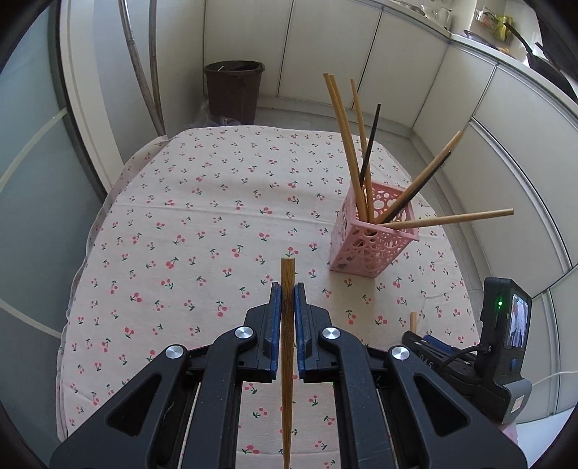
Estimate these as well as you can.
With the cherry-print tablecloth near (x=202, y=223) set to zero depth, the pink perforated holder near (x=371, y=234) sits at -9 centimetres.
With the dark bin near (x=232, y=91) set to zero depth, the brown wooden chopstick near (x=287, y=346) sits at -61 centimetres.
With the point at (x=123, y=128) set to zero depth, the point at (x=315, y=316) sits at -33 centimetres.
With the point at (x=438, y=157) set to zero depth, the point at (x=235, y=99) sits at 55 centimetres.
